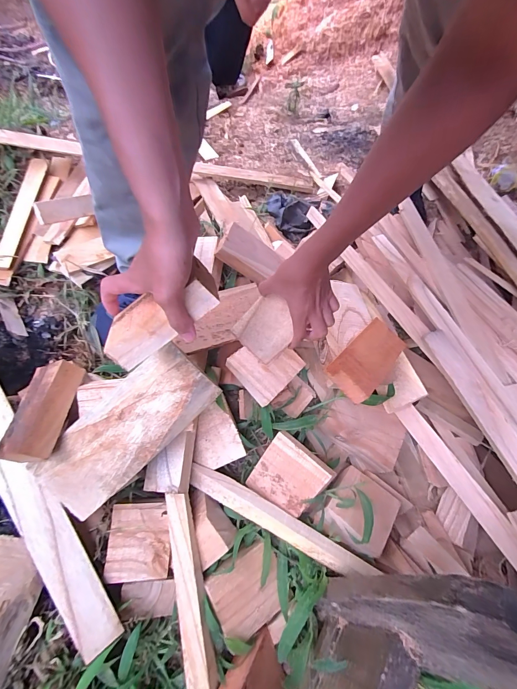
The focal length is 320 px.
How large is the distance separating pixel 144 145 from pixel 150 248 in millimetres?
87

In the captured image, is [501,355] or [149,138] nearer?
[149,138]

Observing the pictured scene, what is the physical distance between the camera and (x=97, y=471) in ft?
1.535

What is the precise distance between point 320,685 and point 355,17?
6.822 ft

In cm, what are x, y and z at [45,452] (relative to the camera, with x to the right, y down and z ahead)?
(-28.6, 14.4, 42.7)

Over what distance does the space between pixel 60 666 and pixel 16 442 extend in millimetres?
302

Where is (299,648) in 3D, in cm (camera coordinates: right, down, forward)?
(5.9, 43.3, 45.4)

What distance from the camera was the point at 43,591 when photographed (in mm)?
455

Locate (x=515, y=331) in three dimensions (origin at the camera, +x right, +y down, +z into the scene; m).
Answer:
(0.503, -0.026, 0.626)

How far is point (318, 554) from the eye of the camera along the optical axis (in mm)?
521

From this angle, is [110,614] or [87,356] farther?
[87,356]

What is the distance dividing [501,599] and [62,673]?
0.535 m

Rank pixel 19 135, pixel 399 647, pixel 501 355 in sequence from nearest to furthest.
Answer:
pixel 399 647, pixel 501 355, pixel 19 135

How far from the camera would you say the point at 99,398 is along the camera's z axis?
484 millimetres

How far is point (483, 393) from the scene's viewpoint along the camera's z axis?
19.89 inches

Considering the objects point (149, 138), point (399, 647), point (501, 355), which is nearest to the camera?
point (149, 138)

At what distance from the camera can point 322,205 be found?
945 millimetres

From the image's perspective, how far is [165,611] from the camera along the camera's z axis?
50.6 cm

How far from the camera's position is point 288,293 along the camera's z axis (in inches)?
18.99

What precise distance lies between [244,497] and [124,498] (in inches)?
7.86

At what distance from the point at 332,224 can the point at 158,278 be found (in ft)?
0.771

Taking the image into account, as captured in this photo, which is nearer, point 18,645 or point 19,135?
point 18,645

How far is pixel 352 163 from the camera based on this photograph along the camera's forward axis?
3.579 feet
